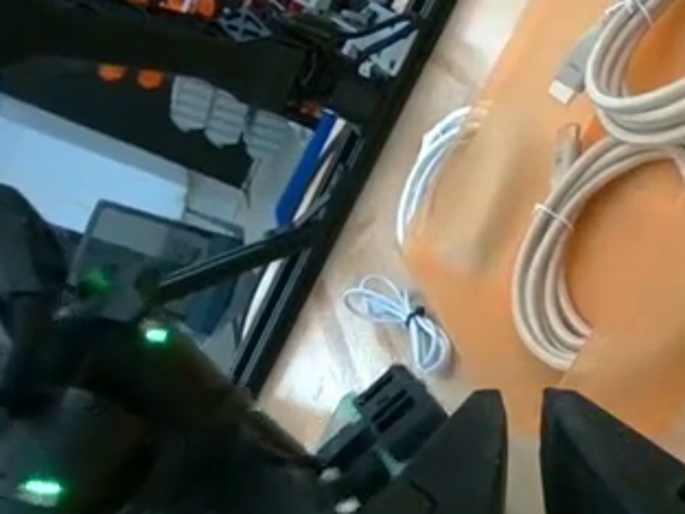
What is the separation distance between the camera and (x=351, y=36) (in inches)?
27.16

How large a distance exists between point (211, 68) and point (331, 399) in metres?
0.290

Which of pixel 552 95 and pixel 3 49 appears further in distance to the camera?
pixel 3 49

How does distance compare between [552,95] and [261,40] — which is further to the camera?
[261,40]

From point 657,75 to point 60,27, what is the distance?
384mm

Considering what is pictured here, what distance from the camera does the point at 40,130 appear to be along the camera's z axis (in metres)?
4.185

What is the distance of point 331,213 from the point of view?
2.367ft

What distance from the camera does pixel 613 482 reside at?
69 millimetres

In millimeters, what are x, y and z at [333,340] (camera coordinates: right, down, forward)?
(-6, 76, 651)

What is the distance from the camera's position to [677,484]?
6.7 cm

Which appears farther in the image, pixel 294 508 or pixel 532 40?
pixel 532 40

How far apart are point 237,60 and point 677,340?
0.459 m

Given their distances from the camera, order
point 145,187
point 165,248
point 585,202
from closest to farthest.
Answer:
1. point 585,202
2. point 165,248
3. point 145,187

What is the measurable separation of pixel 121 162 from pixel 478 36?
12.822 ft

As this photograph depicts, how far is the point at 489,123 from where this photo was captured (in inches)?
15.32

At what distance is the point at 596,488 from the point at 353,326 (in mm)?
549

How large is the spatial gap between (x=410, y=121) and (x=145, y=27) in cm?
23.4

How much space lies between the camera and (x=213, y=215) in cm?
414.9

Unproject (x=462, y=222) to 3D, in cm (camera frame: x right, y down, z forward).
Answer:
(7.1, -2.0, 40.8)

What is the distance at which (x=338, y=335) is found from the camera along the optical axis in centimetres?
64.4

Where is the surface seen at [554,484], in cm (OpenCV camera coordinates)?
(2.8, 3.0, 8.9)

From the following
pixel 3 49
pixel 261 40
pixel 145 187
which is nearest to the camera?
pixel 3 49

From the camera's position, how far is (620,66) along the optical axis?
34.8 cm
